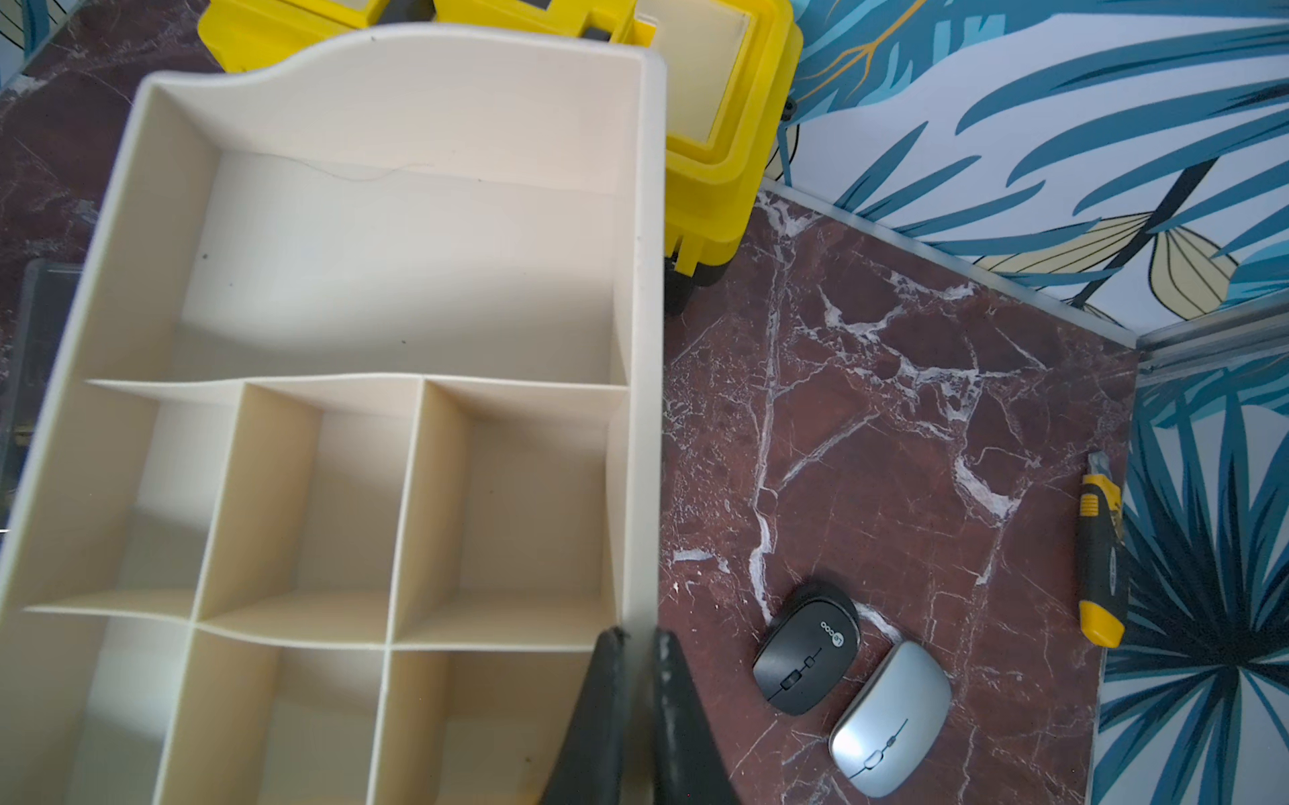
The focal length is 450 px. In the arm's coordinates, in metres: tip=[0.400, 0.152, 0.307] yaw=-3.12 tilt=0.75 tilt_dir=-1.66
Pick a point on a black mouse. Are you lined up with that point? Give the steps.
Black mouse: at (806, 647)
Spot straight below the gripper: (598, 567)
Gap right in the picture ≈ 0.162 m
Gap up in the picture ≈ -0.052 m
Picture right, in the arm's axes = (cos(yaw), sin(yaw)) = (cos(-3.12), sin(-3.12)) = (-1.000, -0.022)
Picture up, in the arm's axes = (-sin(yaw), cos(yaw)) = (0.022, -1.000)
Move = gap right × picture right + gap up × picture up = 0.162 × (-1.000, -0.022) + (-0.052) × (0.022, -1.000) = (-0.163, 0.048) m
Target = tip + move = (0.400, 0.152) + (-0.163, 0.048) = (0.237, 0.200) m
Distance to move = √((-0.163)² + 0.048²) = 0.170 m
Lined up (within 0.02 m)? 0.170 ≥ 0.02, so no
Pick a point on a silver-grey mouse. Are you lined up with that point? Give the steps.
Silver-grey mouse: at (889, 718)
Spot straight below the gripper: (598, 567)
Gap right in the picture ≈ 0.228 m
Gap up in the picture ≈ -0.100 m
Picture right, in the arm's axes = (cos(yaw), sin(yaw)) = (cos(-3.12), sin(-3.12)) = (-1.000, -0.022)
Picture up, in the arm's axes = (-sin(yaw), cos(yaw)) = (0.022, -1.000)
Move = gap right × picture right + gap up × picture up = 0.228 × (-1.000, -0.022) + (-0.100) × (0.022, -1.000) = (-0.230, 0.095) m
Target = tip + move = (0.400, 0.152) + (-0.230, 0.095) = (0.170, 0.247) m
Distance to move = √((-0.230)² + 0.095²) = 0.249 m
Lined up (within 0.02 m)? 0.249 ≥ 0.02, so no
